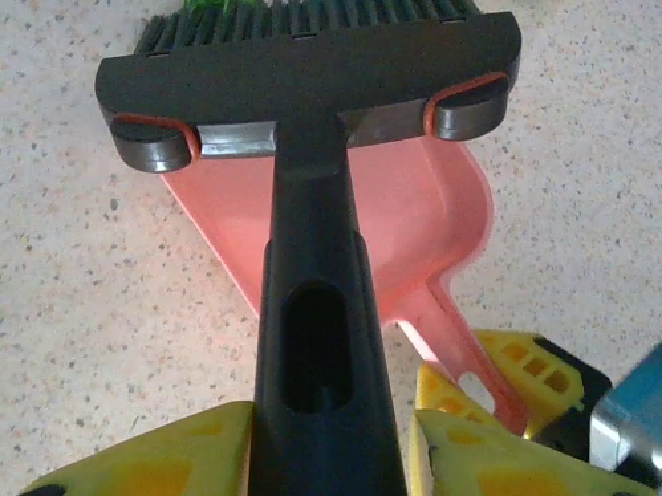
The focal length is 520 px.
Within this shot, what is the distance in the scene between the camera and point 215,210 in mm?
255

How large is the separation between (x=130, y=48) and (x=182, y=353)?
0.484ft

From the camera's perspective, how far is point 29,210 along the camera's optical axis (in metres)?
0.229

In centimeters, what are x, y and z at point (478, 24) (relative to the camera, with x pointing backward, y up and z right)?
(-16.1, 7.0, 4.6)

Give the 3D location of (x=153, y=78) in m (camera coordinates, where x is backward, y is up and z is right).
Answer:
(-0.158, 0.052, -0.055)

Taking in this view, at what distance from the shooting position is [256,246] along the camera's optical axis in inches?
10.37

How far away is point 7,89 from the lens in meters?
0.222

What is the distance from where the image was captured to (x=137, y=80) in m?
0.158

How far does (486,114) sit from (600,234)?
9.30 inches

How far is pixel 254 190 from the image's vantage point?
0.259 metres

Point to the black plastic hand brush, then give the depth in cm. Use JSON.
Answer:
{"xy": [309, 77], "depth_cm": 15.4}

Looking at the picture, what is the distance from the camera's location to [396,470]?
79 millimetres

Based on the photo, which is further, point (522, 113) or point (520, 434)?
point (522, 113)

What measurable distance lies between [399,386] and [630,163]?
0.716ft

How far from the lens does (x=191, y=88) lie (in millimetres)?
155

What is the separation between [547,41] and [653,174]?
125mm

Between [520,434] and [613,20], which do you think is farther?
[613,20]

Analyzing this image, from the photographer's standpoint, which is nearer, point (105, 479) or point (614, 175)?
point (105, 479)
